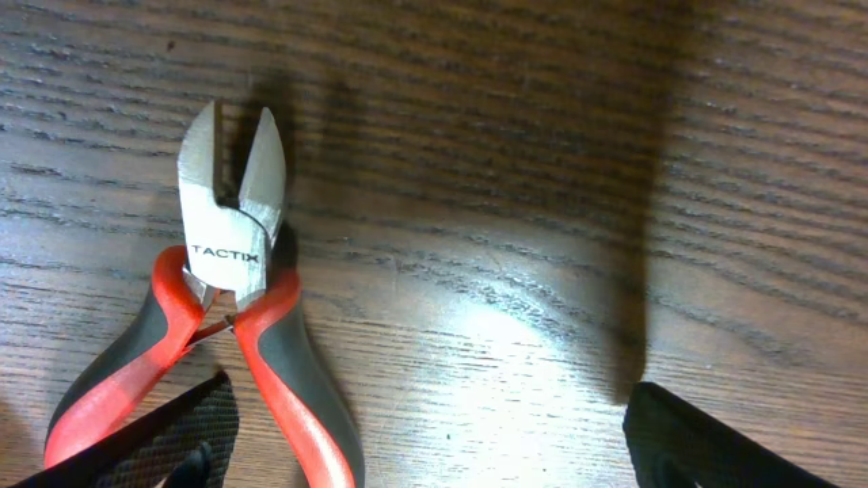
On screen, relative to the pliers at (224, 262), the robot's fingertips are lower.
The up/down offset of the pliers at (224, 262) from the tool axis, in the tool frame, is 38 mm up.
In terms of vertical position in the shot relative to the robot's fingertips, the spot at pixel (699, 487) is further down.
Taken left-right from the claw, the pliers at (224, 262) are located 33 mm left.
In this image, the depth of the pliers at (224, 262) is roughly 72 mm.
